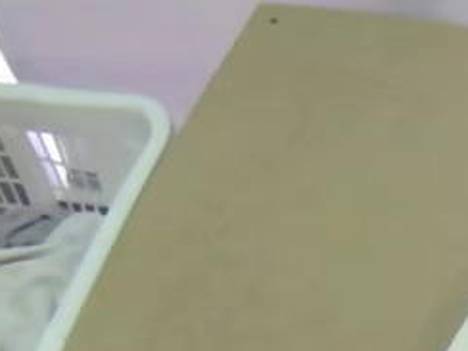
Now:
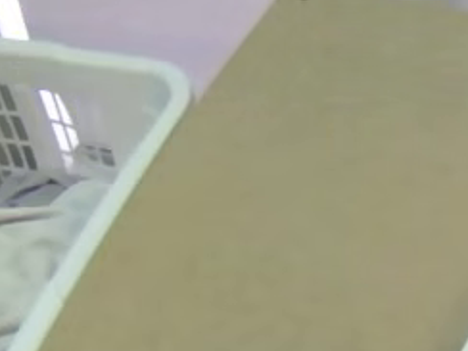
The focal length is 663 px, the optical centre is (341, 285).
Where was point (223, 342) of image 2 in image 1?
out of view
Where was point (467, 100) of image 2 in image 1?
[436, 115]
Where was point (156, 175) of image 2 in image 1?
[141, 213]
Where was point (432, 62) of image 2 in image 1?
[401, 78]
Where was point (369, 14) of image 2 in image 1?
[337, 33]
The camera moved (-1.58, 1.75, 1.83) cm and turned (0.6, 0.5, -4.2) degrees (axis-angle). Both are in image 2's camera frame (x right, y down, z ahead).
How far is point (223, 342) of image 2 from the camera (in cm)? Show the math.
Same point in image 1: out of view, so can't triangulate
Depth: about 35.5 cm
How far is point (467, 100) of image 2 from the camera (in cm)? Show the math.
Same point in image 1: (436, 115)
Lens distortion: too large to triangulate
Depth: about 46.2 cm
